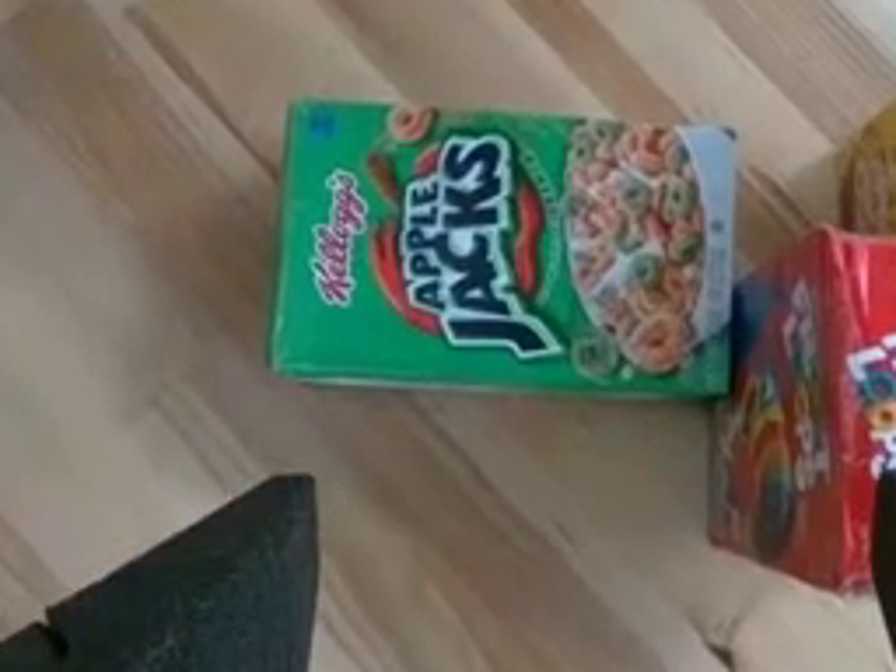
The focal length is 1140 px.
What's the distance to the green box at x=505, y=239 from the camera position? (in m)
0.300 m
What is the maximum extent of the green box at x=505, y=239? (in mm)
120 mm
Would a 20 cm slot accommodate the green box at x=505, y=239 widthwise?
Yes
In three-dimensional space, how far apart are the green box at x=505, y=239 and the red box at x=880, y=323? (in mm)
111 mm
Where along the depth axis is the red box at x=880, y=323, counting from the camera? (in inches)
8.6 in
